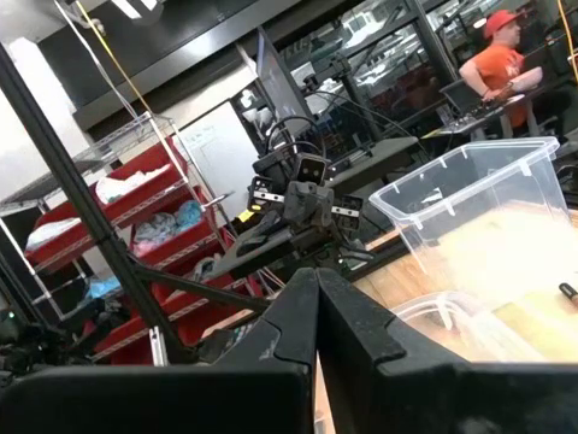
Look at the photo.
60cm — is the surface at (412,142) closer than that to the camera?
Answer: No
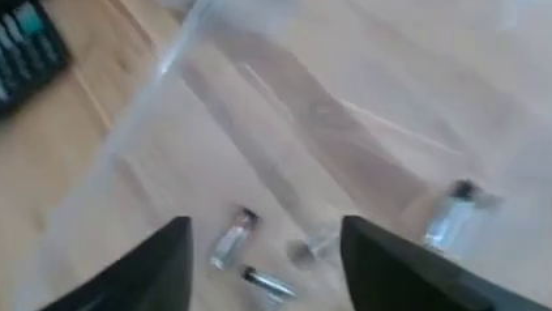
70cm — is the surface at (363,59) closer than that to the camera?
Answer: Yes
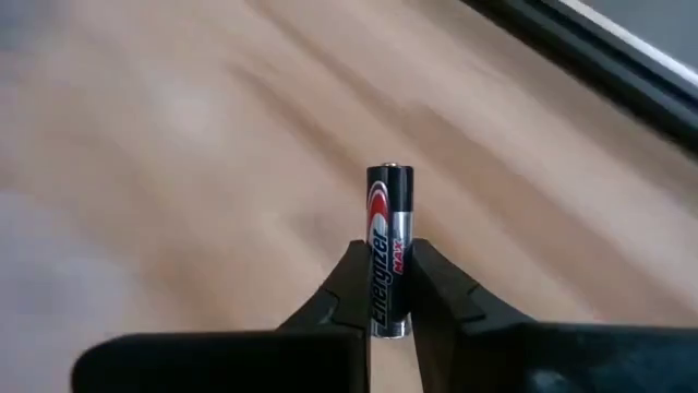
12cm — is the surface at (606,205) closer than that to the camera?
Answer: No
